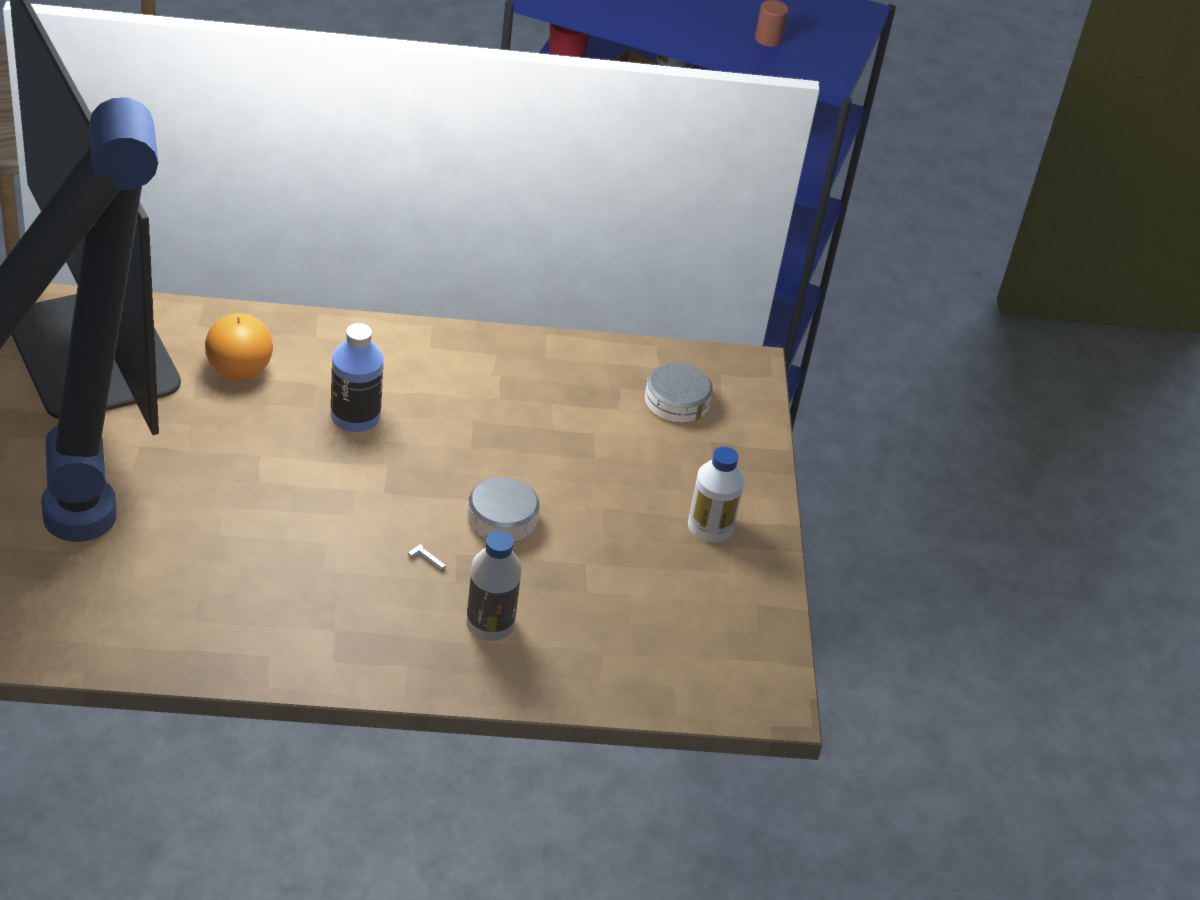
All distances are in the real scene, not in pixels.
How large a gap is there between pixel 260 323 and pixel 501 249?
0.454m

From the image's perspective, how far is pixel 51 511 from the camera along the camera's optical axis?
234.7 centimetres

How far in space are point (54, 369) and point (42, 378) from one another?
0.021m

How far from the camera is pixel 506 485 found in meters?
2.461

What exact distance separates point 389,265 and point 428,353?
0.295 metres

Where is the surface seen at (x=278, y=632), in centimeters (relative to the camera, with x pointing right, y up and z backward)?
(-36.1, -20.5, -230.1)

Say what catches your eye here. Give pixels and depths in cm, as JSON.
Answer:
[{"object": "can", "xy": [503, 508], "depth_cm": 243.3}, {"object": "bottle", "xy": [356, 381], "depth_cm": 249.1}]

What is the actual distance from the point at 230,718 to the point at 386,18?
217.8cm

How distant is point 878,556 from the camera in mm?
3836

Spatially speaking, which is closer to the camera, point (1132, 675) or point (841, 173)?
point (1132, 675)

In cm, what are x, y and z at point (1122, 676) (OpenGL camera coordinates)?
(94.0, -40.7, -368.6)

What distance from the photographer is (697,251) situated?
2903mm

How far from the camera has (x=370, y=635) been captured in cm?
231.3

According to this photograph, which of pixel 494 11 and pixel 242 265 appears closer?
pixel 242 265

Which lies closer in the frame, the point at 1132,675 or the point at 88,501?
the point at 88,501

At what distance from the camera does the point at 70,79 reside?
233.4 centimetres

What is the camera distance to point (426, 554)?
2402mm

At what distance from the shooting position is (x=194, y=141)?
2775 mm
